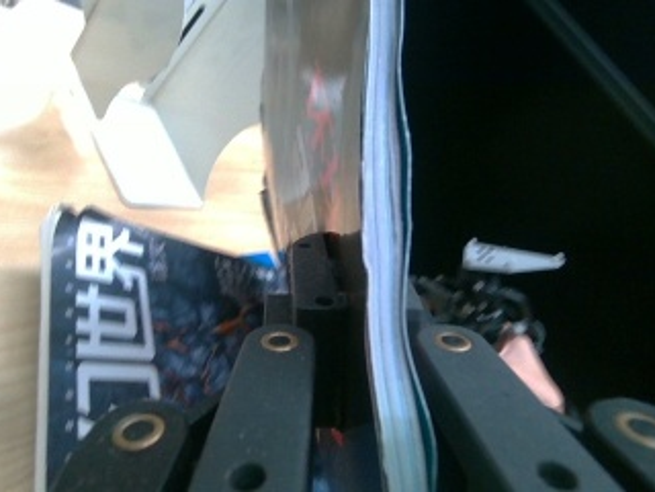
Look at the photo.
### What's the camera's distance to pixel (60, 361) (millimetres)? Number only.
188

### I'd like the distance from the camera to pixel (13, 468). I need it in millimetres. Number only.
195

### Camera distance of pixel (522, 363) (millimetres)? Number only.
396

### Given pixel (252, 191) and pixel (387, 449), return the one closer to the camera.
pixel (387, 449)

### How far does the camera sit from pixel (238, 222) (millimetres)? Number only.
453

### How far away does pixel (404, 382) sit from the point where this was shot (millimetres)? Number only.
66

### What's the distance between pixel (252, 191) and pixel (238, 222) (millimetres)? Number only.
68

